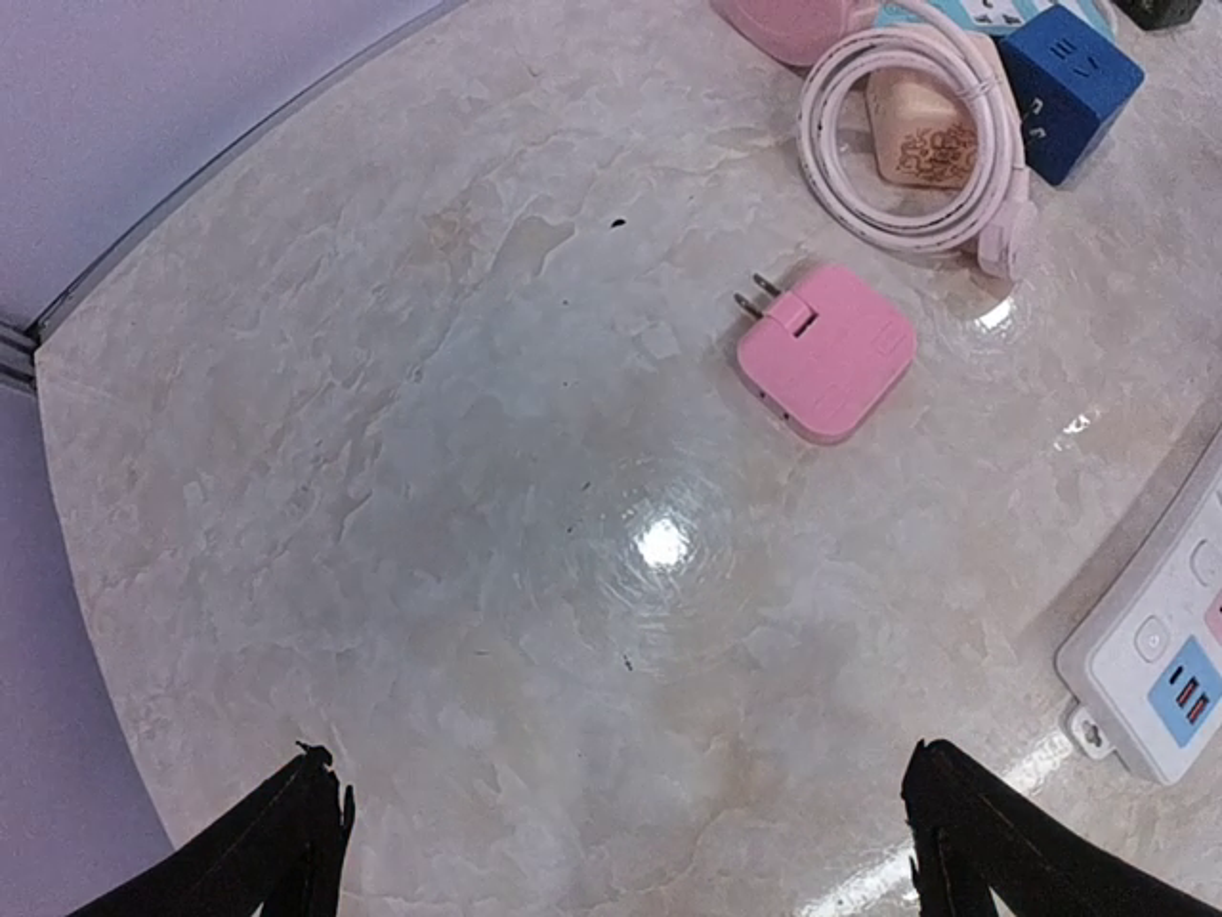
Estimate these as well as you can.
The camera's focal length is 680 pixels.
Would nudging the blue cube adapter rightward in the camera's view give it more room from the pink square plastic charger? yes
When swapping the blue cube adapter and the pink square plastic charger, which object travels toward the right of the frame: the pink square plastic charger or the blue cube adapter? the pink square plastic charger
